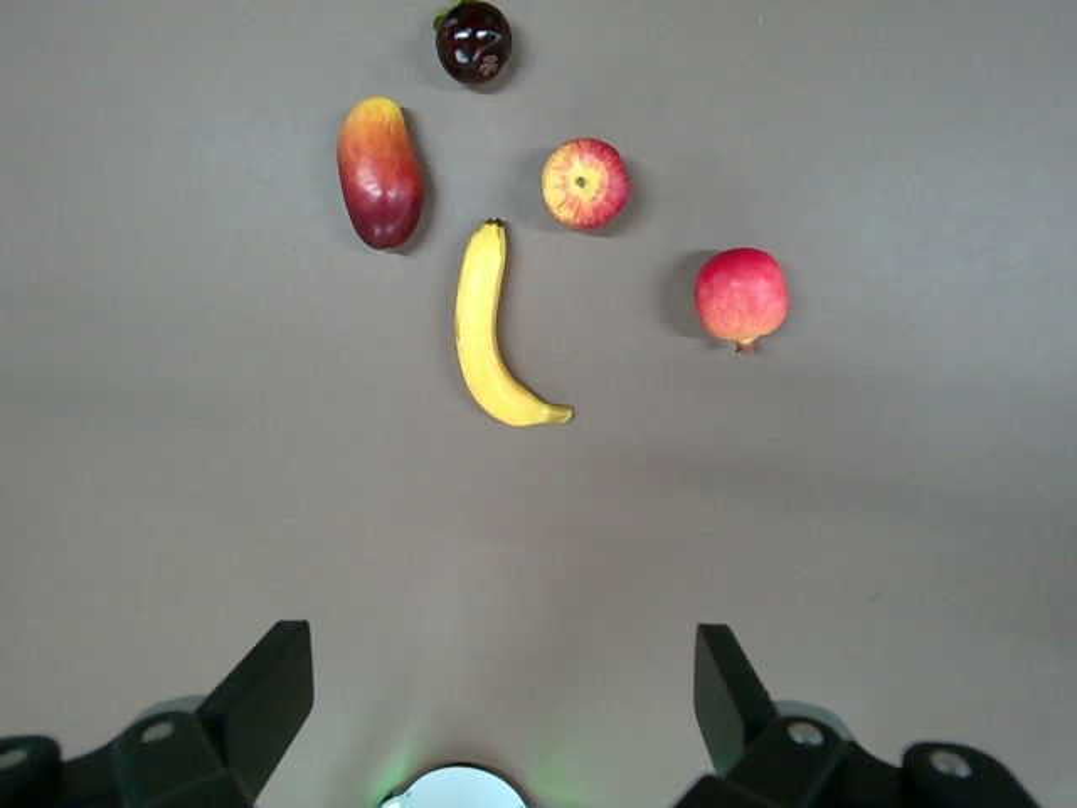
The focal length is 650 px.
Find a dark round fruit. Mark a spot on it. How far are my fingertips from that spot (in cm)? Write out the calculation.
Where the fingertips would meet: at (502, 657), depth: about 16.4 cm
Dark round fruit: at (473, 37), depth: about 50.3 cm
Forward = object depth - fingertip depth = 50.3 - 16.4 = 33.9 cm
Right of the fingertips: about -4.4 cm
Down from the fingertips: about -35.2 cm
Total distance = sqrt(forward^2 + right^2 + down^2) = sqrt(33.9^2 + (-4.4)^2 + (-35.2)^2) = 49.1 cm
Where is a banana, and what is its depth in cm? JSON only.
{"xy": [498, 394], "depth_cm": 58.4}
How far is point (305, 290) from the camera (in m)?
0.607
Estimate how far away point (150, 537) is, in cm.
67.3
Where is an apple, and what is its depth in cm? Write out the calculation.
Location: (584, 175)
Opposite edges: (567, 143), (602, 224)
Size in pixels = sqrt((602 - 567)^2 + (224 - 143)^2) = 88 px
Physical size: about 6.8 cm
Depth = focal length * physical size / size in pixels = 650 * 6.8 / 88 = 50.2 cm
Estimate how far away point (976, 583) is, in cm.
63.6
